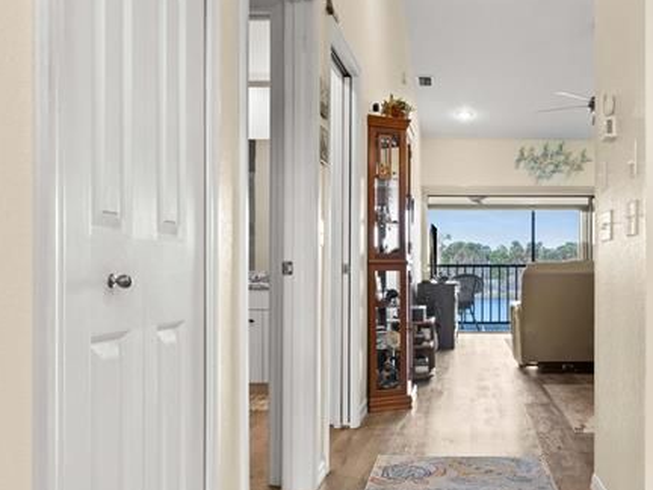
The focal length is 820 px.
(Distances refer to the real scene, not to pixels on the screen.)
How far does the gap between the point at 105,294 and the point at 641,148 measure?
5.43 feet

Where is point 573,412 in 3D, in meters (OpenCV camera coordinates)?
(1.62, 1.09, 5.10)

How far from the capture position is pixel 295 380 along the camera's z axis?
3386 millimetres

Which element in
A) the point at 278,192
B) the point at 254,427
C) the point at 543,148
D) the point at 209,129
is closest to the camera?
the point at 209,129

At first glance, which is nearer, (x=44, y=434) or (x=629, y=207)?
(x=44, y=434)

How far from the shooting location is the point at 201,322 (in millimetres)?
2006

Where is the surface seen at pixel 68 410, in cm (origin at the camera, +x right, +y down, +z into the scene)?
(-39, 26, 132)

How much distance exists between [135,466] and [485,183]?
10219mm

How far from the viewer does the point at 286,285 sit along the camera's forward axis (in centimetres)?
348

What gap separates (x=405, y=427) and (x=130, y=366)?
11.0 ft

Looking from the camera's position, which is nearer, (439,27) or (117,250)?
(117,250)

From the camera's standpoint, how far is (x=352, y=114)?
485 cm

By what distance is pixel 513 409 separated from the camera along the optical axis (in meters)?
5.31

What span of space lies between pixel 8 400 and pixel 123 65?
0.68 metres

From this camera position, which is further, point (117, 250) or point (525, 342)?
point (525, 342)

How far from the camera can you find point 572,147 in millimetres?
11283

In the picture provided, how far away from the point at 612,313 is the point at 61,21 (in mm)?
2190

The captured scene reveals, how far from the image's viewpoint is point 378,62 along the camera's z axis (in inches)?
223

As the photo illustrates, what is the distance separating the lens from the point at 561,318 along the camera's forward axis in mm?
7383

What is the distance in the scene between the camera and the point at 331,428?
4718mm

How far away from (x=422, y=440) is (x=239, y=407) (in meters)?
2.28

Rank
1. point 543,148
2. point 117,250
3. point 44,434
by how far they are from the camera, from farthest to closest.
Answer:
point 543,148 > point 117,250 > point 44,434

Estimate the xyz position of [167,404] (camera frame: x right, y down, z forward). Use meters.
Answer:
(-0.33, 0.34, 1.77)
